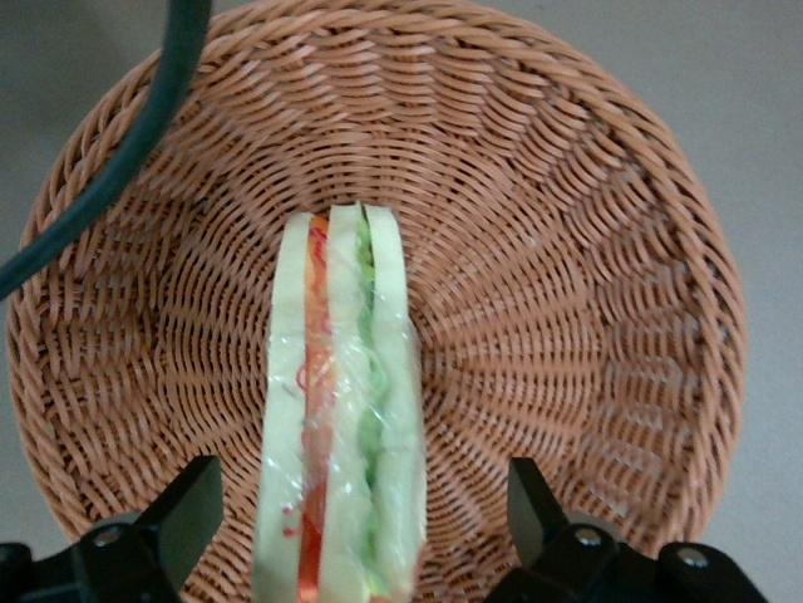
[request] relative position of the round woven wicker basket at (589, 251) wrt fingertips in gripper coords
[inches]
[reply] Right by 3.8 inches, up by 2.7 inches, forward by 2.7 inches.
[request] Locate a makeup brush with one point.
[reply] I can't find the makeup brush in this picture.
